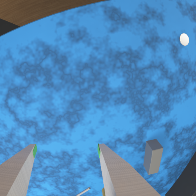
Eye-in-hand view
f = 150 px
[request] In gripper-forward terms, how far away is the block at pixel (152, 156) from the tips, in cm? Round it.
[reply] ~5cm.
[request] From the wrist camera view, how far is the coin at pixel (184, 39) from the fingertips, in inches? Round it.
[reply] ~10in.
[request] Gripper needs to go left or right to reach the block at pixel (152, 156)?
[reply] Right.
